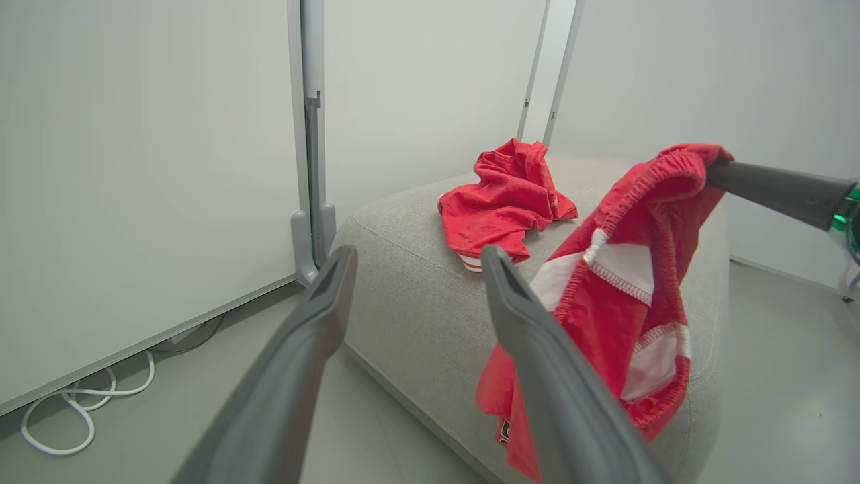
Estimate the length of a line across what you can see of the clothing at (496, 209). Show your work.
Real span ≈ 16.6 cm
Edge pixels: (445, 235), (552, 182)
Apparent span = √((552 − 445)² + (235 − 182)²) = 119 px
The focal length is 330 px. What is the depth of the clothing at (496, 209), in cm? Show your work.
Depth = focal length × real span / apparent span = 330 × 16.6 / 119 = 46.0 cm
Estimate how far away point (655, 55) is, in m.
1.108
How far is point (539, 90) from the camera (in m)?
1.403
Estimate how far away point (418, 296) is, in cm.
42.9
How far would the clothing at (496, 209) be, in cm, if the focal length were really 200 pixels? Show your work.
Depth = focal length × real span / apparent span = 200 × 16.6 / 119 = 27.9 cm
